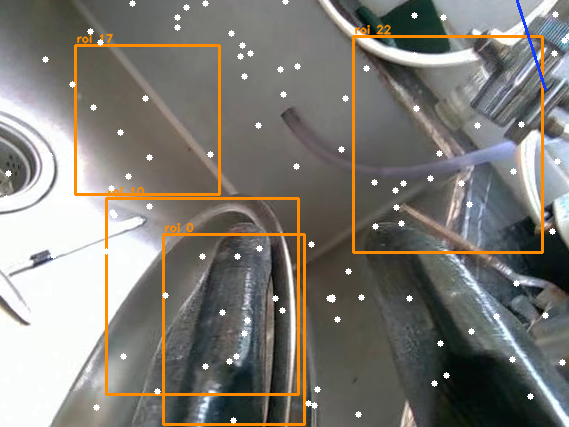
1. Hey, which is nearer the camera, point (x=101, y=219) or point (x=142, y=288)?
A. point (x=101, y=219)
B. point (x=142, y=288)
B
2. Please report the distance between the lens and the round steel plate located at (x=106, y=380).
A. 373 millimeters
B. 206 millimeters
B
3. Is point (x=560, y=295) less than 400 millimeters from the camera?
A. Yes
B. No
A
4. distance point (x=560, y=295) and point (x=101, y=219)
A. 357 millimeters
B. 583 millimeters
A
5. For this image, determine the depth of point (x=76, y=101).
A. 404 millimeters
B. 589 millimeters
A
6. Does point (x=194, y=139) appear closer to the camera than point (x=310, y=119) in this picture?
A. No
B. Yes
A
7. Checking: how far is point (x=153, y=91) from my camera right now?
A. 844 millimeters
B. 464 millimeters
B
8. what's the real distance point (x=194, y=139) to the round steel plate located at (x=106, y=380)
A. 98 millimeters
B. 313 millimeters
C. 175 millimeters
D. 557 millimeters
B
